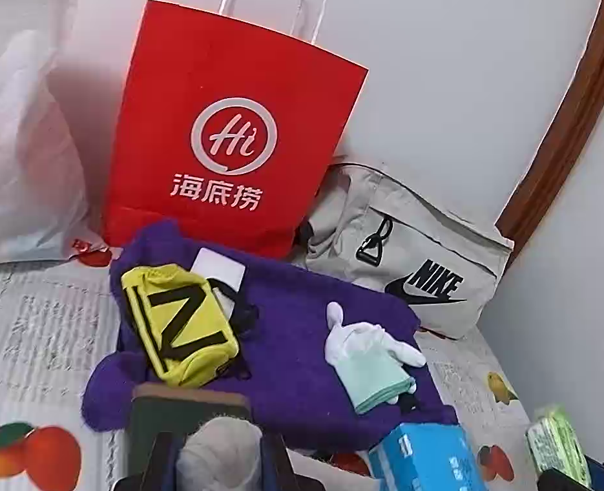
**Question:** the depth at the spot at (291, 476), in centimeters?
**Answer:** 8.4 cm

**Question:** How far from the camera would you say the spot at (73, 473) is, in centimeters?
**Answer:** 19.7 cm

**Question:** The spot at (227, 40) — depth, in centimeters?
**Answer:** 33.1 cm

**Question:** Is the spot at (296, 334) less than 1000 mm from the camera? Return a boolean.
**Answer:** true

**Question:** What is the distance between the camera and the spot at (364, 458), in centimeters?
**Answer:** 32.4 cm

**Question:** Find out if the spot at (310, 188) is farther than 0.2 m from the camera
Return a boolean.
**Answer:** true

